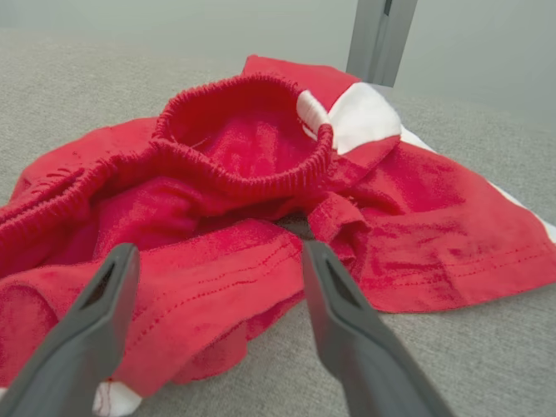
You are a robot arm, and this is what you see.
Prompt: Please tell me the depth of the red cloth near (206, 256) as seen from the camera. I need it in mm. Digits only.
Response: 155

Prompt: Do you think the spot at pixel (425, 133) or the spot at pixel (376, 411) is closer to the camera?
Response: spot at pixel (376, 411)

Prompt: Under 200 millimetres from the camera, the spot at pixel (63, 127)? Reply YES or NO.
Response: NO

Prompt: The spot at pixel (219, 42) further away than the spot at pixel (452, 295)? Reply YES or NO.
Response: YES

